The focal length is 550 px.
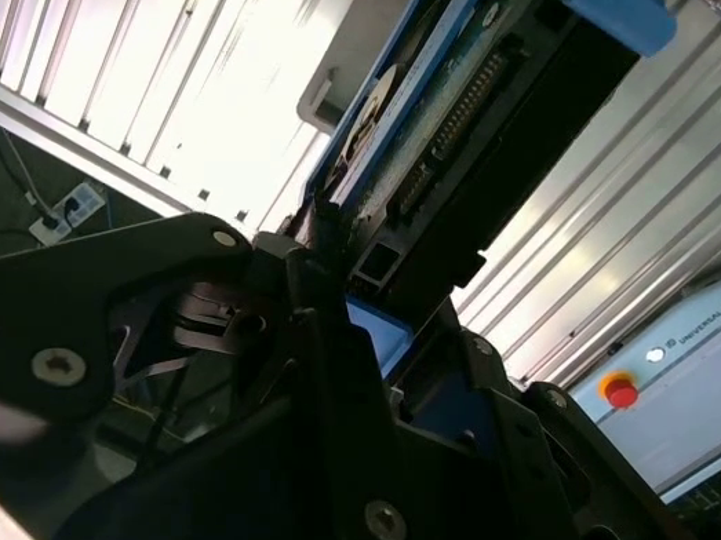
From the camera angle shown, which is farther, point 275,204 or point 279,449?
point 275,204

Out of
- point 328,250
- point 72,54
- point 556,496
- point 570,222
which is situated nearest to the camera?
point 556,496

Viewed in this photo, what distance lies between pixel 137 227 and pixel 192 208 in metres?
0.438

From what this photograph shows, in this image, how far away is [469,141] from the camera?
0.112m

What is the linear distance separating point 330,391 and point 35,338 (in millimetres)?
40

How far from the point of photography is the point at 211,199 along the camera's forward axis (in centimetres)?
51.6

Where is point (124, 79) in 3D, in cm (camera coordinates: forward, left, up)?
(46.3, 20.2, 16.4)

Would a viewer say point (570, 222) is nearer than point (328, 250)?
No

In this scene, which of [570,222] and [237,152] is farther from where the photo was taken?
[570,222]

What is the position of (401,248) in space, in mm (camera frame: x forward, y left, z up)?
(120, -9, 5)

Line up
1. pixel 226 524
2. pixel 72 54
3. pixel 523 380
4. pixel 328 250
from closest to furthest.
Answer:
pixel 226 524
pixel 328 250
pixel 72 54
pixel 523 380

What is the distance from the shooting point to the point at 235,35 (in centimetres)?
44.7

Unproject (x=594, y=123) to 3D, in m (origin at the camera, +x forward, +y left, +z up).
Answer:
(0.482, -0.201, 0.126)

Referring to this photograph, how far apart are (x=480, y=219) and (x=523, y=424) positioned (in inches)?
1.68

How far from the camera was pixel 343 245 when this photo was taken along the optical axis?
0.451 ft

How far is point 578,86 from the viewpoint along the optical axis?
103 millimetres

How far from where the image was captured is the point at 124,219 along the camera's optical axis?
1411mm

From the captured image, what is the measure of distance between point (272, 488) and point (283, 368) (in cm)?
2.7

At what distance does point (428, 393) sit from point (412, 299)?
22mm

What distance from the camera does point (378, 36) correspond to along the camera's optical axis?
0.438 metres

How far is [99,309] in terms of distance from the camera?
0.254 feet

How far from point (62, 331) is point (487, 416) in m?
0.071

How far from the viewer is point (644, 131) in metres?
0.486
